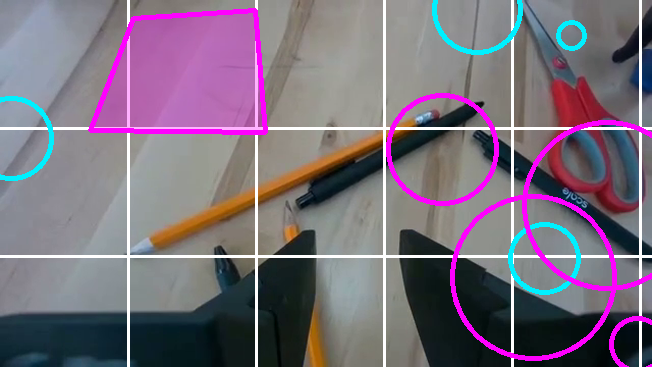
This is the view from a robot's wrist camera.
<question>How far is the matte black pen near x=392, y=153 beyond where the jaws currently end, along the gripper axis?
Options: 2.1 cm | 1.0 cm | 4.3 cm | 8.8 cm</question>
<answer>8.8 cm</answer>
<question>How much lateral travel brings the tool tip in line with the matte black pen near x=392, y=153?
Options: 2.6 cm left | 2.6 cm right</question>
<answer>2.6 cm right</answer>
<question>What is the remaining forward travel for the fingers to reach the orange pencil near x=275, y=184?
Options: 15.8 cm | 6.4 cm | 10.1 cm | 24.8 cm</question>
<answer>6.4 cm</answer>
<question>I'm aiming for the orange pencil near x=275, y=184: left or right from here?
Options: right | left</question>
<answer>left</answer>
